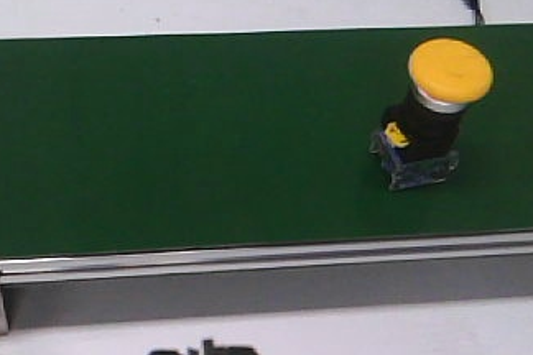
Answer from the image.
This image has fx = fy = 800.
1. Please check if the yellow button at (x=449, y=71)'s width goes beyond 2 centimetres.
Yes.
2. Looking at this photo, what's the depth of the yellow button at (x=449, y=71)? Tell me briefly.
Measured from the camera, the yellow button at (x=449, y=71) is 14.8 inches away.
